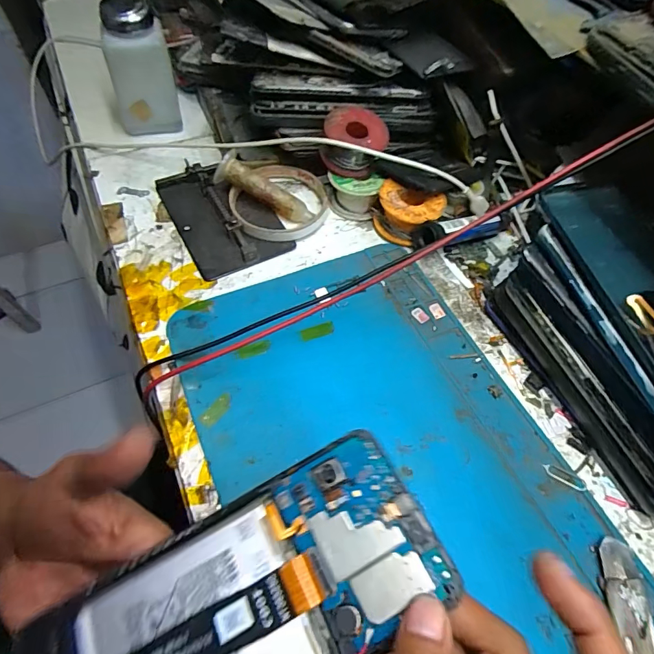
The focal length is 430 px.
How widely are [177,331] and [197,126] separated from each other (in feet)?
0.842

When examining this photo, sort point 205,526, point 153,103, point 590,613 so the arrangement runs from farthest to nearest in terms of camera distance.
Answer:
point 153,103
point 205,526
point 590,613

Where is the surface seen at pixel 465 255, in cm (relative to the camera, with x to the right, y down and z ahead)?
(11.5, -5.9, 35.3)

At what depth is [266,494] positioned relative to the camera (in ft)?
0.582

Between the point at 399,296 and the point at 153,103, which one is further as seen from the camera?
the point at 153,103

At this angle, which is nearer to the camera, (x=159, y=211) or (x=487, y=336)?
(x=487, y=336)

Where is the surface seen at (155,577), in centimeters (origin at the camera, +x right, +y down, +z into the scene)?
(-6.7, 9.8, 16.6)

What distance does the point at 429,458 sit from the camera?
0.864 feet

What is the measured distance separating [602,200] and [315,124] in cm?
22.5

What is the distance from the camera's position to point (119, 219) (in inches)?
13.90

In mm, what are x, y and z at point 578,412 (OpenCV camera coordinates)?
(167, 57, 283)

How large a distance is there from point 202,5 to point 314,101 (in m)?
0.228

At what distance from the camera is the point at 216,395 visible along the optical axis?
0.275 m

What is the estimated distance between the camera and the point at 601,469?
10.51 inches

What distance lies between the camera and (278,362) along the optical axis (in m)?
0.293

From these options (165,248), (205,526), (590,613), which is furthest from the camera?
(165,248)

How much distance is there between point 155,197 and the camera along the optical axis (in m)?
0.371

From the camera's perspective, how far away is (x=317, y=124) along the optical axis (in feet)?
1.184

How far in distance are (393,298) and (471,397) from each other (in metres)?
0.092

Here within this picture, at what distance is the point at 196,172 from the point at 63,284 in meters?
1.342

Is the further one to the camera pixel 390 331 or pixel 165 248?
pixel 165 248

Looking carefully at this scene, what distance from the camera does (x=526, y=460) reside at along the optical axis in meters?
0.265

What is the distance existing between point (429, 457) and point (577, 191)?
195mm
